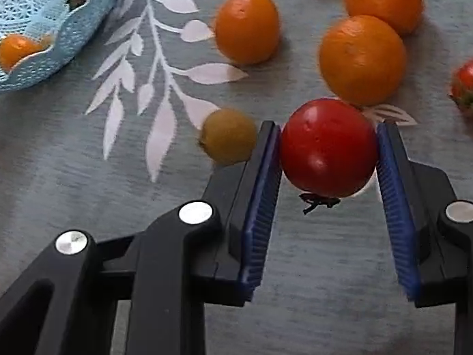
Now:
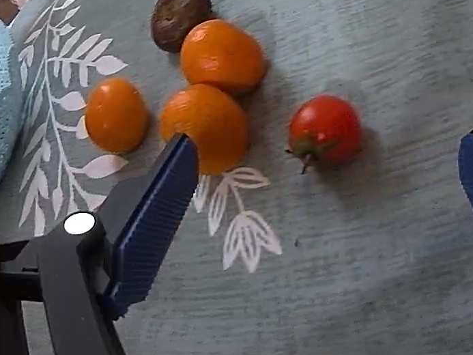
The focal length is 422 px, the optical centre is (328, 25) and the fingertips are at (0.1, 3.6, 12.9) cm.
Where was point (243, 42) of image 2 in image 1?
out of view
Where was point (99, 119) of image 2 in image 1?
[235, 25]
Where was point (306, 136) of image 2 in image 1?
out of view
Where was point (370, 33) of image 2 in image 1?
out of view
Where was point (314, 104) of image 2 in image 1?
out of view
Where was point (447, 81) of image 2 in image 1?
out of view
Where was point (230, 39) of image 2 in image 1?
out of view
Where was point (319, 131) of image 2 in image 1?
out of view
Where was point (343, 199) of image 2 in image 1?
out of view
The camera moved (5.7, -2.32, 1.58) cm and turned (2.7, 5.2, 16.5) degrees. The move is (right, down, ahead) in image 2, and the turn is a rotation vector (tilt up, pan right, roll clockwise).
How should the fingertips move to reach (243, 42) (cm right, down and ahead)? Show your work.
Match in image 1: out of view, so can't triangulate
Estimated depth ≈ 19.1 cm
Right of the camera = (x − centre x) × depth ÷ focal length = (243 − 328) × 19.1 ÷ 422 = -3.8 cm
Down from the camera = (y − centre y) × depth ÷ focal length = (42 − 25) × 19.1 ÷ 422 = 0.8 cm
From the fingertips = (right, down, depth) − fingertips = (-3.8, 0.8, 19.1) − (0.1, 3.6, 12.9) = (-3.9, -2.8, 6.2) cm
Between the fingers? no
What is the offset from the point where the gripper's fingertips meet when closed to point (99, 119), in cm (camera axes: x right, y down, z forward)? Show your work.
Match in image 1: (235, 25)
Lens distortion: too large to triangulate
Estimated depth ≈ 19.6 cm
Right of the camera ≈ -12.2 cm
Down from the camera ≈ 5.0 cm
From the fingertips = (right, down, depth) − fingertips = (-12.2, 5.0, 19.6) − (0.1, 3.6, 12.9) = (-12.3, 1.4, 6.7) cm
Between the fingers? no
